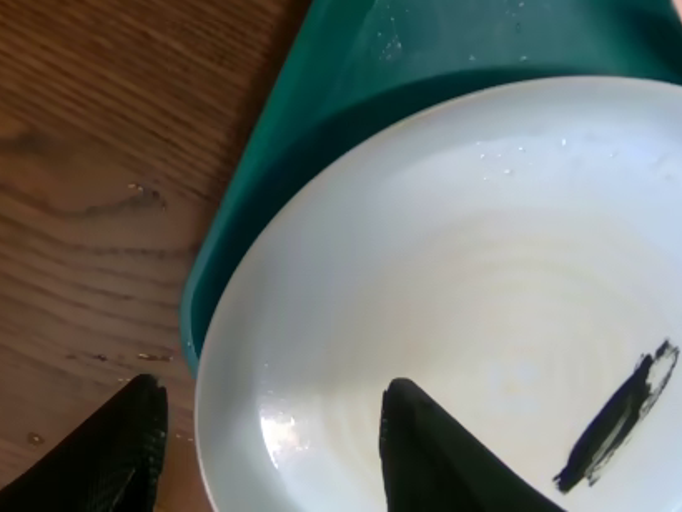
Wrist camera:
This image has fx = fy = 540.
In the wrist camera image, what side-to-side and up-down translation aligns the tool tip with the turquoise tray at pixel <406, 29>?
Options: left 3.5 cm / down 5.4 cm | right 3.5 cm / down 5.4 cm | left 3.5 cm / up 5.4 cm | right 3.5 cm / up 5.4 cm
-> right 3.5 cm / up 5.4 cm
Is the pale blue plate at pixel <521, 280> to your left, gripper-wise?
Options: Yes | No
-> No
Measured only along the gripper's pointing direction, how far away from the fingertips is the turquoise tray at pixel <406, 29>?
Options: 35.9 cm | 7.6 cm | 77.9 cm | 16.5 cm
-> 7.6 cm
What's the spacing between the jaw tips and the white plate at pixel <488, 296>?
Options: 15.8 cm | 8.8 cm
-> 8.8 cm
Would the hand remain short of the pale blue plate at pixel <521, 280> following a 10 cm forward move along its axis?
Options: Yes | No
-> No
